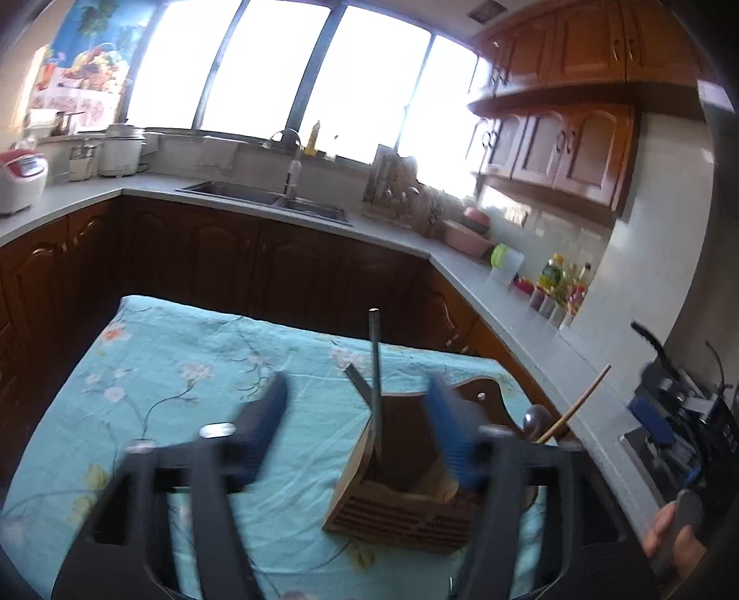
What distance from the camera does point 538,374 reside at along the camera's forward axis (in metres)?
0.523

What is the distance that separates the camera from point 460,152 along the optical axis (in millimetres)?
1538

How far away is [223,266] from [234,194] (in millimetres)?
438

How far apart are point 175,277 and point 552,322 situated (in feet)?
5.083

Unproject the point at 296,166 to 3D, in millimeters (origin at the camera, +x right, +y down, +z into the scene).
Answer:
(-305, -701, 1327)

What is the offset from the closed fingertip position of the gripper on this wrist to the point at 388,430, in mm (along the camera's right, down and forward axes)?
(24, 59, 65)

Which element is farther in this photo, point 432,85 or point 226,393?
point 432,85

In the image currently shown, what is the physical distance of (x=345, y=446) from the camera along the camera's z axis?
31.0 centimetres

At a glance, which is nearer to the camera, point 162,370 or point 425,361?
point 162,370

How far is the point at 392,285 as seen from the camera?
1242 mm

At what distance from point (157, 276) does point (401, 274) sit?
111.2 centimetres

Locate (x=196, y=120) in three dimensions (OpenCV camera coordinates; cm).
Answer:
(-102.4, -117.2, 133.2)

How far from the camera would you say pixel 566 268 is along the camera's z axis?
0.993 meters

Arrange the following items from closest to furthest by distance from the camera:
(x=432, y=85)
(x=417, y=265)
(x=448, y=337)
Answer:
(x=448, y=337) < (x=417, y=265) < (x=432, y=85)

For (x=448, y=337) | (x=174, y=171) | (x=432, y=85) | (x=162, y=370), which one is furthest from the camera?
(x=432, y=85)

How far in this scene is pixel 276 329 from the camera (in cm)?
47.0

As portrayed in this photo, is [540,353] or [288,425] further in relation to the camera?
[540,353]

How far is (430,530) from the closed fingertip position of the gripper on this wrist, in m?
0.174

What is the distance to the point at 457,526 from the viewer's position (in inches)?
6.68

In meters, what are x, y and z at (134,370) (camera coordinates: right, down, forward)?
(-0.291, 0.088, 0.283)

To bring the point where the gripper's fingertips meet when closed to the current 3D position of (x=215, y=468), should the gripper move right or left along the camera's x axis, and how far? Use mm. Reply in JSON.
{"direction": "left", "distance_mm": 36}

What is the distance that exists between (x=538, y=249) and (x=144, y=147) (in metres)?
2.257

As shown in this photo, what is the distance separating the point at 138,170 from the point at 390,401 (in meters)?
1.841

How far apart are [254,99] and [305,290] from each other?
129.7 cm

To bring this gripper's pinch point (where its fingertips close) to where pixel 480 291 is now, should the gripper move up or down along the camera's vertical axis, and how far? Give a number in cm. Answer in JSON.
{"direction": "up", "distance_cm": 7.5}

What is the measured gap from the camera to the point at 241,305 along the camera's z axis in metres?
1.203

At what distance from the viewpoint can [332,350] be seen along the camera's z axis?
0.468 metres
